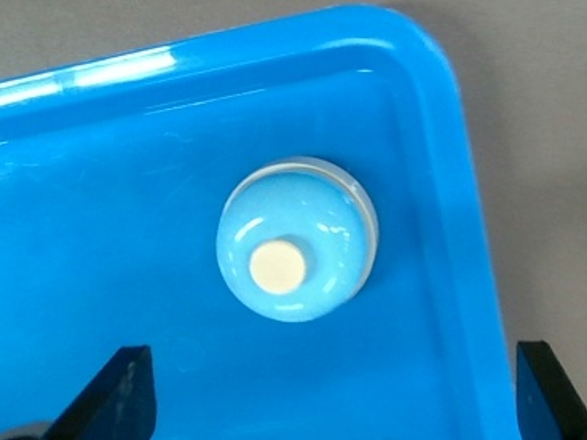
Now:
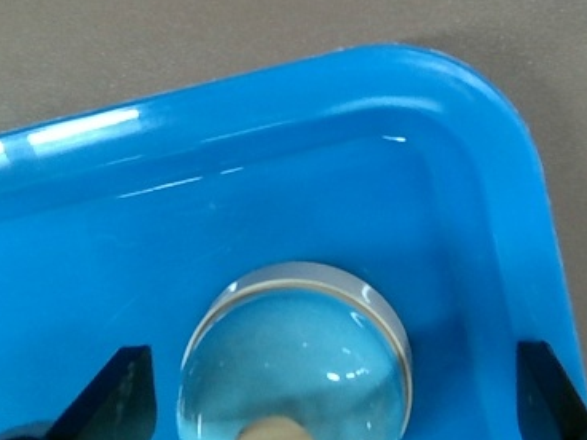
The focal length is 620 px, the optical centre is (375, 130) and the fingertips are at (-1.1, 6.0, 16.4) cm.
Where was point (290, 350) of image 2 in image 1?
[293, 204]
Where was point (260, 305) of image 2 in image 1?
[276, 177]
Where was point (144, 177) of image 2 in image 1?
[198, 92]
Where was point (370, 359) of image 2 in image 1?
[348, 222]
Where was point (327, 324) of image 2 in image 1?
[320, 194]
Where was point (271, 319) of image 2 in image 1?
[283, 186]
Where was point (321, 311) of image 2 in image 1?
[317, 186]
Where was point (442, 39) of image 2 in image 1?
[405, 4]
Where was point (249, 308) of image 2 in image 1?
[269, 179]
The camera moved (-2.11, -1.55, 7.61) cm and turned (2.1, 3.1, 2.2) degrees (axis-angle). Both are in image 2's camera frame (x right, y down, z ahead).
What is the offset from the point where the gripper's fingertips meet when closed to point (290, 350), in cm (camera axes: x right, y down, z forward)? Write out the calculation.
In image 1: (293, 204)
Lens distortion: small
Corrected for the turn = (293, 204) rotated by (-2.1, -3.1, -2.2) degrees = (261, 232)
Parallax in y = 232 − 350 = -118 px
Pixels from centre = 232 − 130 = 102 px
Depth = (focal length × move down − pixels from centre × move ahead) / parallax = (620 × (-1.55) − 102 × 7.61) / (-118) = (-961 − 776.22) / (-118) = -1737.22 / (-118) = 14.7 cm
Right of the camera = (x − centre x) × depth / focal length = (290 − 375) × 14.7 / 620 = -2.0 cm
Down from the camera = (y − centre y) × depth / focal length = (350 − 130) × 14.7 / 620 = 5.2 cm
Offset = (right, down, depth) − fingertips = (-2.0, 5.2, 14.7) − (-1.1, 6.0, 16.4) = (-0.9, -0.8, -1.7) cm
Is that point where the fingertips would close? yes
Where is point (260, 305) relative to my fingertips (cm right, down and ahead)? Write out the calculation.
In image 1: (276, 177)
Lens distortion: small
Corrected for the turn = (276, 177) rotated by (-2.1, -3.1, -2.2) degrees = (243, 205)
Parallax in y = 205 − 305 = -100 px
Pixels from centre = 205 − 130 = 75 px
Depth = (focal length × move down − pixels from centre × move ahead) / parallax = (620 × (-1.55) − 75 × 7.61) / (-100) = (-961 − 570.75) / (-100) = -1531.75 / (-100) = 15.3 cm
Right of the camera = (x − centre x) × depth / focal length = (260 − 375) × 15.3 / 620 = -2.8 cm
Down from the camera = (y − centre y) × depth / focal length = (305 − 130) × 15.3 / 620 = 4.3 cm
Offset = (right, down, depth) − fingertips = (-2.8, 4.3, 15.3) − (-1.1, 6.0, 16.4) = (-1.7, -1.7, -1.1) cm
Is that point where the fingertips would close? maybe
